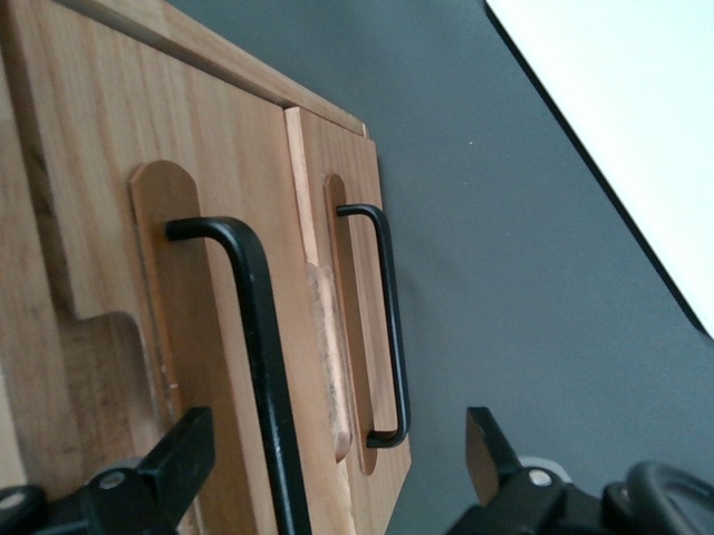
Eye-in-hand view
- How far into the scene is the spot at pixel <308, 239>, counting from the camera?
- It's about 25.8cm away.
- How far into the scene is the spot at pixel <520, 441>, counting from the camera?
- It's about 40.1cm away.
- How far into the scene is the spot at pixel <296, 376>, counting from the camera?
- It's about 23.7cm away.
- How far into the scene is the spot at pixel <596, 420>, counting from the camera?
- It's about 37.6cm away.
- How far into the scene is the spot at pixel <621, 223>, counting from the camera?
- It's about 34.7cm away.
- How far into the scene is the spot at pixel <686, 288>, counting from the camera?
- It's about 33.6cm away.
